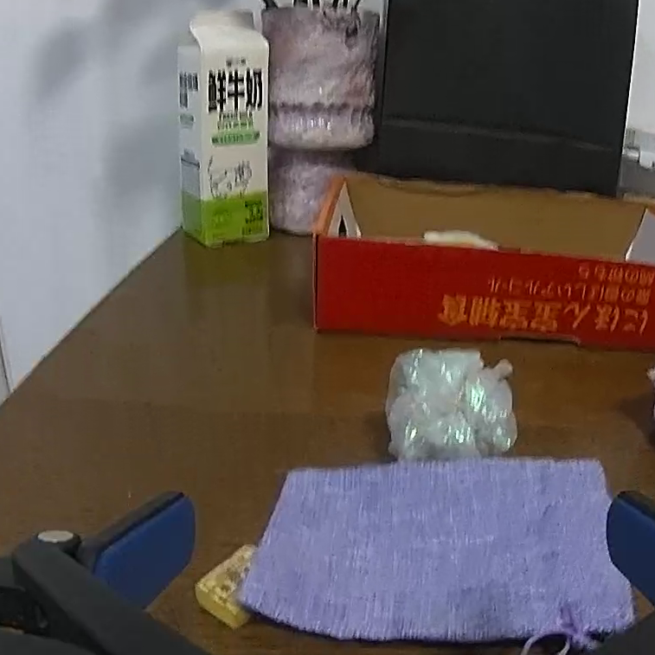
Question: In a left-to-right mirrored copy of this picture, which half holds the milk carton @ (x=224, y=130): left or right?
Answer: right

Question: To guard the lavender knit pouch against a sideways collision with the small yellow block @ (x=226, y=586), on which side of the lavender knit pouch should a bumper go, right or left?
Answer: left

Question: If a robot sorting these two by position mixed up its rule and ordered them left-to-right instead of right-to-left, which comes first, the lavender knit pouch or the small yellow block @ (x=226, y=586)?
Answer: the small yellow block

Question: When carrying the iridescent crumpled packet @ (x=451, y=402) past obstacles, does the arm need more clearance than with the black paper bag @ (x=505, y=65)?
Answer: no

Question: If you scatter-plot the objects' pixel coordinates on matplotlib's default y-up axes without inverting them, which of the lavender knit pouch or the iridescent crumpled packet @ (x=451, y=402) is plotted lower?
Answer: the iridescent crumpled packet

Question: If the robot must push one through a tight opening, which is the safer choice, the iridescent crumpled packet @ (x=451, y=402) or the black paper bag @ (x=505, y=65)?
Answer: the iridescent crumpled packet

